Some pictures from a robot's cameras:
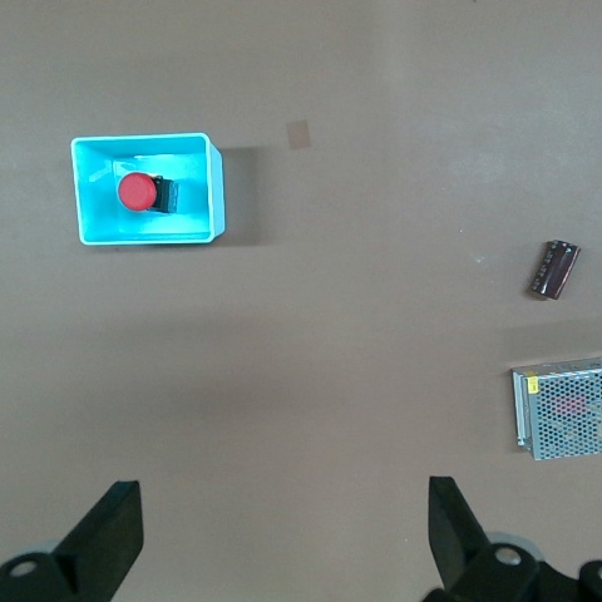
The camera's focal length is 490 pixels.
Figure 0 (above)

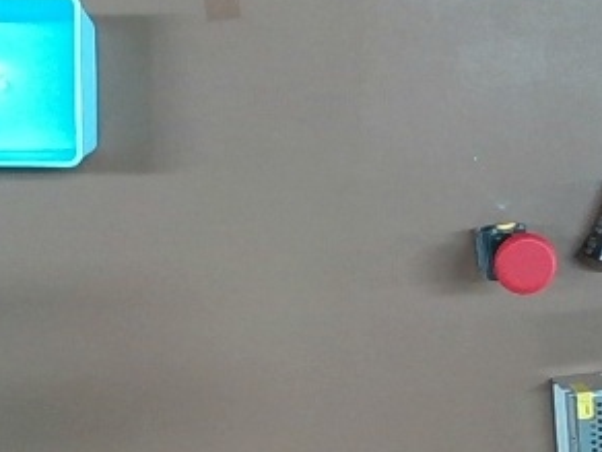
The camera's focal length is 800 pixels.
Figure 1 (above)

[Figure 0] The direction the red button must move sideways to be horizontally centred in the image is right.
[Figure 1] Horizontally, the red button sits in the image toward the right.
